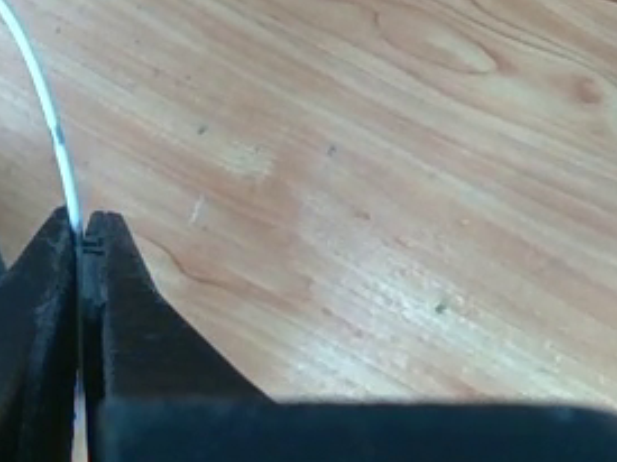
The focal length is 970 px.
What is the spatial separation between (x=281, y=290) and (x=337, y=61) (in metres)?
0.084

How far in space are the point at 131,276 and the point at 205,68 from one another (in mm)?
236

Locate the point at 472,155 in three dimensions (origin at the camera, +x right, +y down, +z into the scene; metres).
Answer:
(0.055, -0.027, 0.348)

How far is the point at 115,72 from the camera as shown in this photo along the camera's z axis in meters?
0.339

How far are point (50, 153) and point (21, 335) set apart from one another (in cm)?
26.2

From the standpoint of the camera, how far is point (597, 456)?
3.6 centimetres

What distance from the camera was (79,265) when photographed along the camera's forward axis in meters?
0.118

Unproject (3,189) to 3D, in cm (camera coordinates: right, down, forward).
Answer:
(-11.2, -1.5, 34.5)

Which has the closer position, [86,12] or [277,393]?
[86,12]

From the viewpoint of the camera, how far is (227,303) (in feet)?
1.167

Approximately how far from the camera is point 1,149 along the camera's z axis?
0.343 metres

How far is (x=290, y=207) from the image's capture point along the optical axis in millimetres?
350

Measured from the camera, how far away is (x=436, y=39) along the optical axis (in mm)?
340

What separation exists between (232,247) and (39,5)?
11.2cm

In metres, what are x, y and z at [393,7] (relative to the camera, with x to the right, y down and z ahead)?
(0.029, -0.077, 0.338)

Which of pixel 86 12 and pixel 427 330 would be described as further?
pixel 427 330

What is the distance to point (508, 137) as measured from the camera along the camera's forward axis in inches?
13.67

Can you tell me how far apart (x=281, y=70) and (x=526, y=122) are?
0.085 m

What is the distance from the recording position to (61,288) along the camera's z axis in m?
0.109
